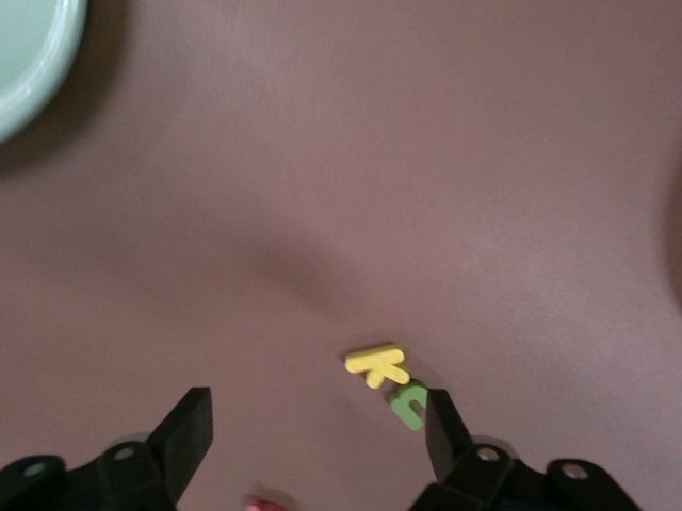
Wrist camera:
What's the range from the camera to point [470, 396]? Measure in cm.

24.6

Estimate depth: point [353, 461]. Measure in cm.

25.6

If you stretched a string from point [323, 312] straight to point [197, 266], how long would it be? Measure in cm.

7.7

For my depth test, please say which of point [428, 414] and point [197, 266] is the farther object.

point [197, 266]

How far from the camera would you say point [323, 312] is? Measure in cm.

23.9

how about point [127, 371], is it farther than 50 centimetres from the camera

Nope

